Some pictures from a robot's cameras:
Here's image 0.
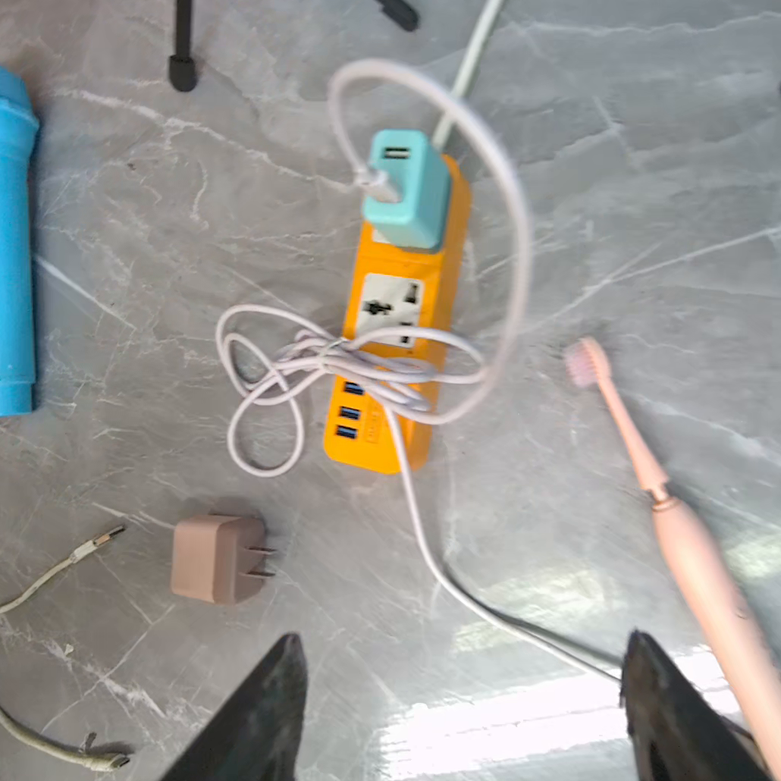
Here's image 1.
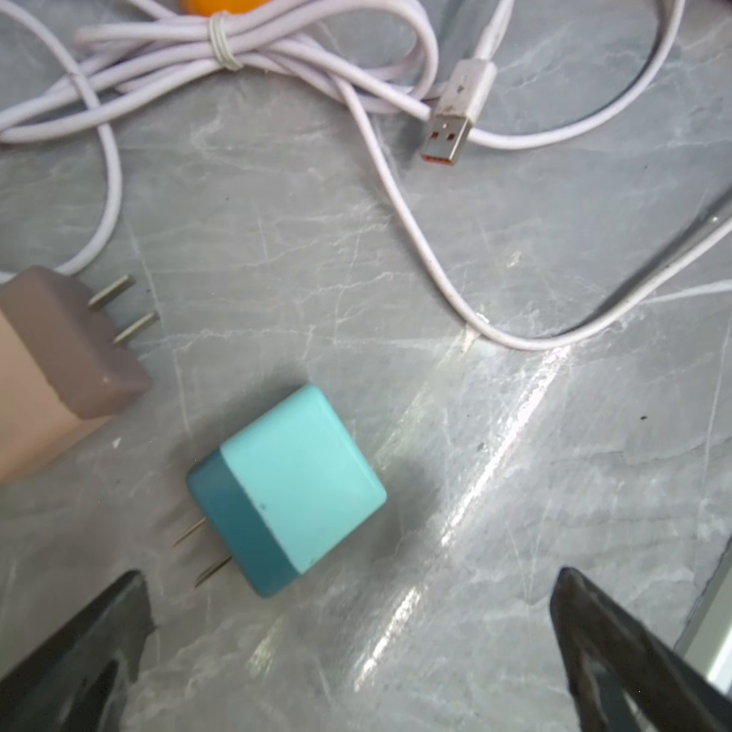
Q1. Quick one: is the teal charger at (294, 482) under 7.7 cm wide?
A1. yes

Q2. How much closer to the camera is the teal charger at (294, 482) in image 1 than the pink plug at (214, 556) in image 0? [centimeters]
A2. 17.0 cm

